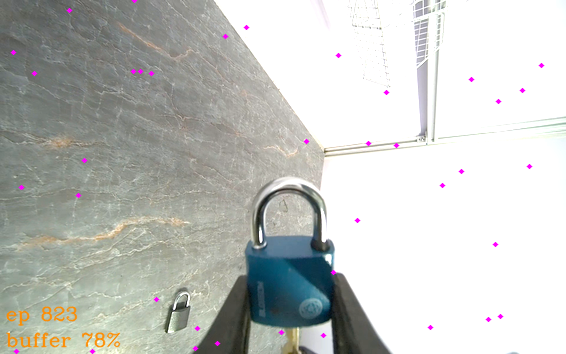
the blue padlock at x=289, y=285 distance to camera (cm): 8
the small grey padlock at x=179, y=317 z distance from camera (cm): 32
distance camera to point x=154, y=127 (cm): 31
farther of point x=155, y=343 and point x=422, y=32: point x=422, y=32
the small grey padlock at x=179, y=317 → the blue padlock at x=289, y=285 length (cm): 34
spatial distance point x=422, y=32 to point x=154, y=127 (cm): 54
